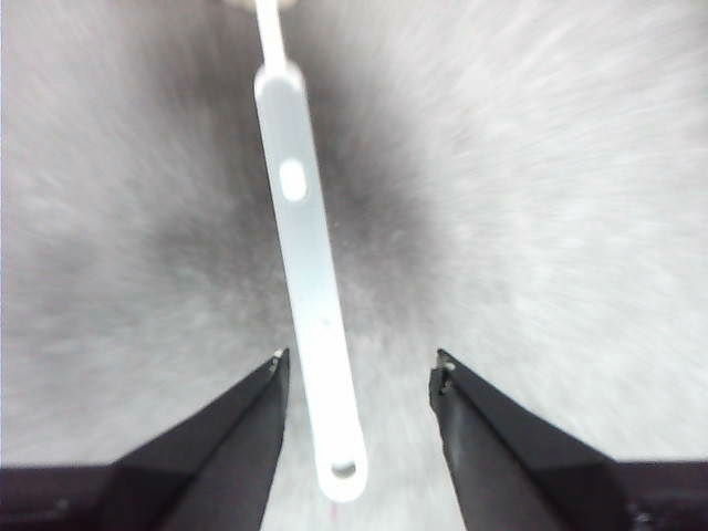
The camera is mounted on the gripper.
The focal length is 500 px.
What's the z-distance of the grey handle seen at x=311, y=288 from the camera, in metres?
0.193 metres.

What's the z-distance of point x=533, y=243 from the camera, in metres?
0.229 metres.

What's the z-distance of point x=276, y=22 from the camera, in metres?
0.219 metres.

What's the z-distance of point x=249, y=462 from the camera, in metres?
0.098 metres.

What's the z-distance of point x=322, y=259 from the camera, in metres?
0.193 metres.

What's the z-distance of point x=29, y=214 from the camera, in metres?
0.197 metres.

